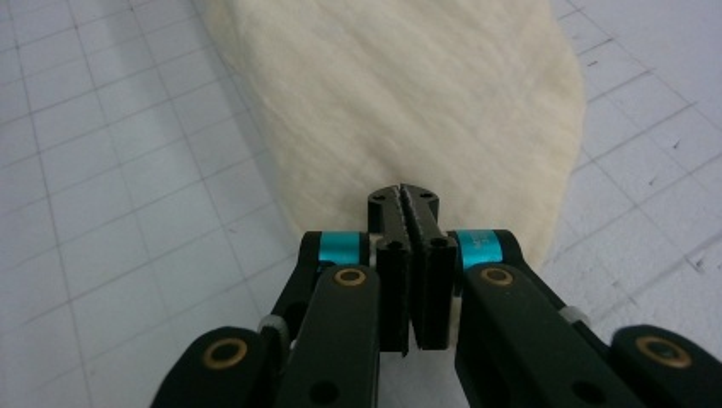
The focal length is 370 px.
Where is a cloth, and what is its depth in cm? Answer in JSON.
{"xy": [419, 92], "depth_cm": 12.5}
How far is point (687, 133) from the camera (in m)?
0.129
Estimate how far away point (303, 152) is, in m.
0.113
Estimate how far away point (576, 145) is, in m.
0.127
